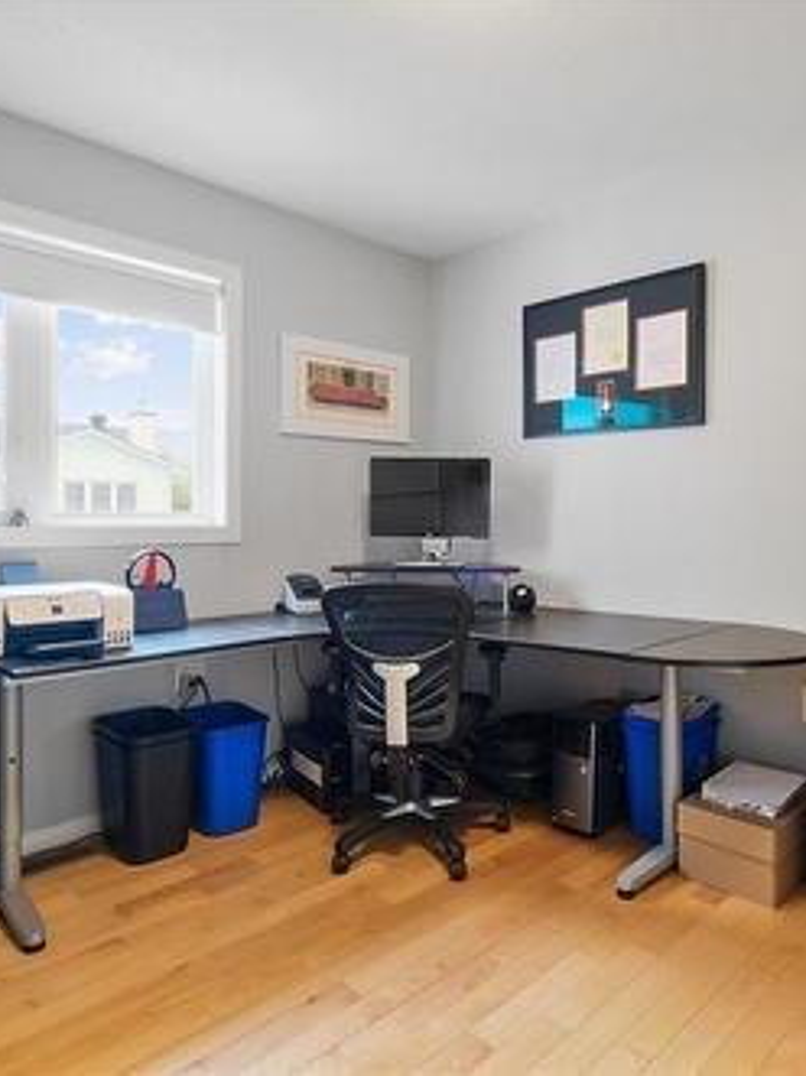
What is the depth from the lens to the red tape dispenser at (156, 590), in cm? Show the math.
Opposite edges: (148, 548), (163, 632)
Physical size across the view: about 32.1 cm
Apparent size = sqrt((163 - 148)^2 + (632 - 548)^2) = 85 px
Focal length: about 760 px
Depth = focal length * physical size / apparent size = 760 * 32.1 / 85 = 287.0 cm
